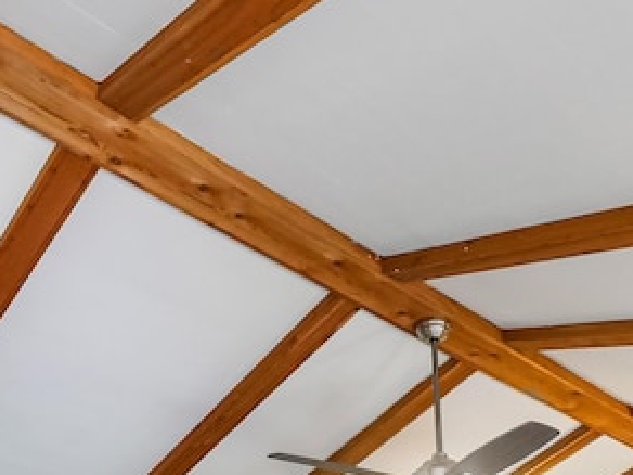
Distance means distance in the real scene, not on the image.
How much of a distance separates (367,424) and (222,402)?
958 mm

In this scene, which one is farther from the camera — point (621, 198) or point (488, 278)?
point (488, 278)

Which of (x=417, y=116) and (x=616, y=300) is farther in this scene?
(x=616, y=300)

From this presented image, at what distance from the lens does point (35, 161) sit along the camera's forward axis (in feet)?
8.27

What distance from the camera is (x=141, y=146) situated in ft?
8.35

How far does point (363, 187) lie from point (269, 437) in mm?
1892

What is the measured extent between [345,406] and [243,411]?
2.07ft

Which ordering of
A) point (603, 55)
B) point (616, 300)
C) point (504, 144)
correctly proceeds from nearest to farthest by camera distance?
point (603, 55) < point (504, 144) < point (616, 300)

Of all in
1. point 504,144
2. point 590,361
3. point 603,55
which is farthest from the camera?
point 590,361

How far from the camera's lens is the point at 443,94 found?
2.19 metres

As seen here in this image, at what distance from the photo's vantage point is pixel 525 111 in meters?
2.19

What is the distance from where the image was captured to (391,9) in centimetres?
195

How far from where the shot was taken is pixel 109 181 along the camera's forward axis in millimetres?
2651

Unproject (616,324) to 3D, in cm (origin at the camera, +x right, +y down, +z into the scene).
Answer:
(133, 39, 349)

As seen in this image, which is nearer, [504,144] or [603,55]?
[603,55]

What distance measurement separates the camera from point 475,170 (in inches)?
98.9

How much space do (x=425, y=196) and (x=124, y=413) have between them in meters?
1.85

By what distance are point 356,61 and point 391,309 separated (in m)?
1.49

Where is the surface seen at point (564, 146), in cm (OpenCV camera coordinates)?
(73, -27, 232)

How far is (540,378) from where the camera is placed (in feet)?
13.6

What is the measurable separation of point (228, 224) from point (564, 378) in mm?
2328

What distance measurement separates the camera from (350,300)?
3.29 metres

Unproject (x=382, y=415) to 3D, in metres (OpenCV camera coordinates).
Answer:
(0.36, 0.97, 4.24)
